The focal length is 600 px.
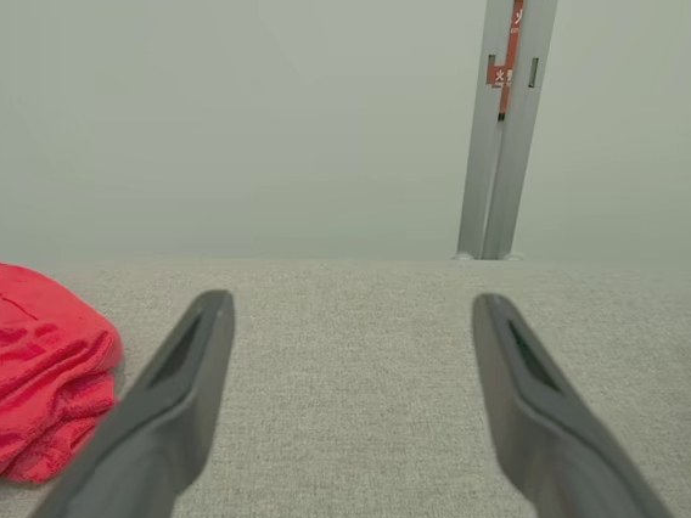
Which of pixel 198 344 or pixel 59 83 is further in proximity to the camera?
pixel 59 83

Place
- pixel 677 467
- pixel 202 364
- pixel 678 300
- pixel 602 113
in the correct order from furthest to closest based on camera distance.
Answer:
pixel 602 113 > pixel 678 300 > pixel 677 467 > pixel 202 364

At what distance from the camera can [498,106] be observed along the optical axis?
73.4cm

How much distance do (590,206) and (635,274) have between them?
0.33 m

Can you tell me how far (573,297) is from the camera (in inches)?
17.32

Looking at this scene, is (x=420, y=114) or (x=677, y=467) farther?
(x=420, y=114)

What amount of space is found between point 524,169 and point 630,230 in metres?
0.18

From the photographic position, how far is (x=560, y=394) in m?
0.08

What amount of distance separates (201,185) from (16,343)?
0.48 metres

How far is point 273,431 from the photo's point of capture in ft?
0.97

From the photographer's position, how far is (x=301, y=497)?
0.853 feet

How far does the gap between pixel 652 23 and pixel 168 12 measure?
55.6 cm

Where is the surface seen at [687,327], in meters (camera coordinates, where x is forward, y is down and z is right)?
(0.402, 0.046, 0.230)

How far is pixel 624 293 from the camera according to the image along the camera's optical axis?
0.45m

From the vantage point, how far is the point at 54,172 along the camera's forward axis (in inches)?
29.12

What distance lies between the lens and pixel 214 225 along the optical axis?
0.78 metres

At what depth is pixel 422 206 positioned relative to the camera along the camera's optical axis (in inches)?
30.85

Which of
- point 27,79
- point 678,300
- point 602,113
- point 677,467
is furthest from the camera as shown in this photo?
point 602,113

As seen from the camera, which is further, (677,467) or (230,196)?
(230,196)

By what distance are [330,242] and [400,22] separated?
11.20 inches

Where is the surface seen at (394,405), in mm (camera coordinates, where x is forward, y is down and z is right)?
(316, 79, 26)

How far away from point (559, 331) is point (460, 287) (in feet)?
0.28

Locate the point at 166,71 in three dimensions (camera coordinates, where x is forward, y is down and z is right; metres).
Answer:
(0.696, -0.221, -0.211)
